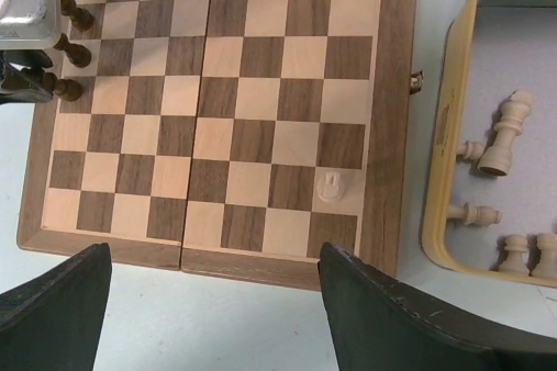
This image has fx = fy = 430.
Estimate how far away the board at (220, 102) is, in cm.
31.6
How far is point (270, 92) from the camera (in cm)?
30.0
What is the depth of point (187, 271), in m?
0.305
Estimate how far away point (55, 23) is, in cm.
17.8
